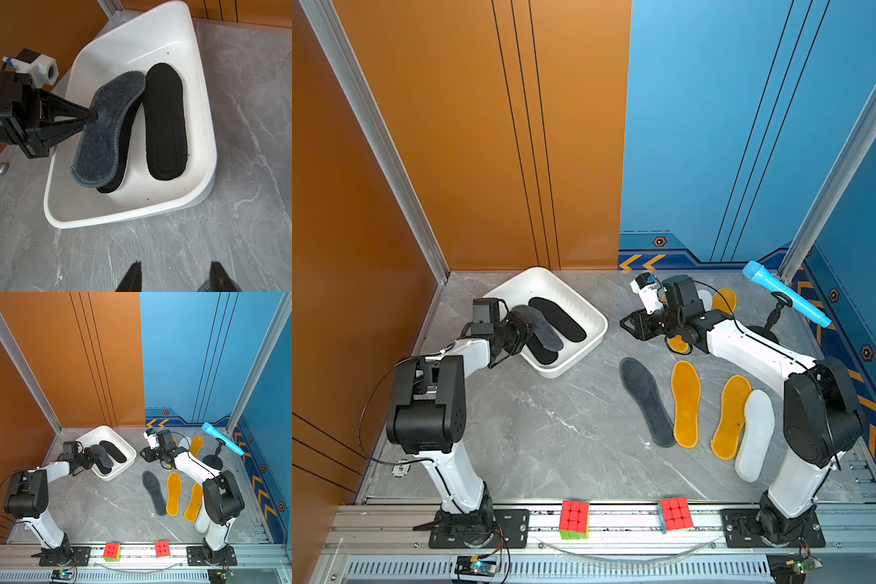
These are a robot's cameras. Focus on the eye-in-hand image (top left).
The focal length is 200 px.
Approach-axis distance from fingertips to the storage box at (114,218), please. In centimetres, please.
11.1 centimetres
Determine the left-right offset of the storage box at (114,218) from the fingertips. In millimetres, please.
Left by 72 millimetres
